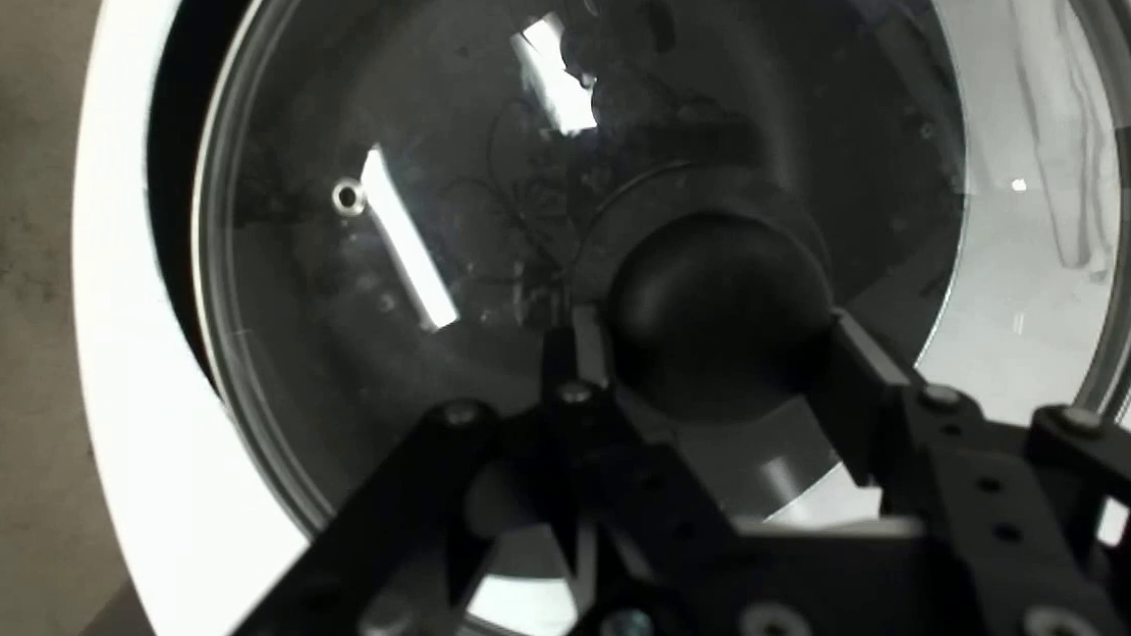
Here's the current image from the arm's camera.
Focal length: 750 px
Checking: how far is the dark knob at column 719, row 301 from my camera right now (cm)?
About 15.2cm

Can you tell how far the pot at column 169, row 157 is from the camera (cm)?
About 19.9cm

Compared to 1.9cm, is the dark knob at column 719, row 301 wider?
Yes

